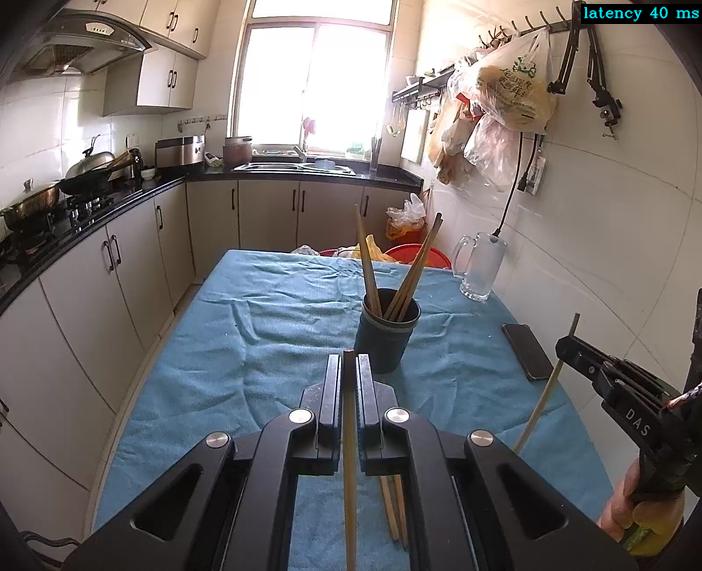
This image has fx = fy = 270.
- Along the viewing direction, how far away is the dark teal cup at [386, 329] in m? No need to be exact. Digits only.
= 0.3
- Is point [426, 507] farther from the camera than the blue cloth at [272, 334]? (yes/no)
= No
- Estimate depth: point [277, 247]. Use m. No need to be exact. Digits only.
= 1.6
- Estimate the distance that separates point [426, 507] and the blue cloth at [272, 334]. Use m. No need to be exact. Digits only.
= 0.4
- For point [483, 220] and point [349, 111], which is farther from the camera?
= point [349, 111]
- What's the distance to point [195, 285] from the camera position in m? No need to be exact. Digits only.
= 1.7
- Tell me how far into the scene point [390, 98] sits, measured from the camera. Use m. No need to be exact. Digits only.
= 1.6
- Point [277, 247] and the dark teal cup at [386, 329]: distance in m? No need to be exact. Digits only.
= 1.4
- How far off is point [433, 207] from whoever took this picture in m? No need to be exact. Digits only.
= 1.3
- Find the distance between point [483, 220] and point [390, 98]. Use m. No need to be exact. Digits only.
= 1.4
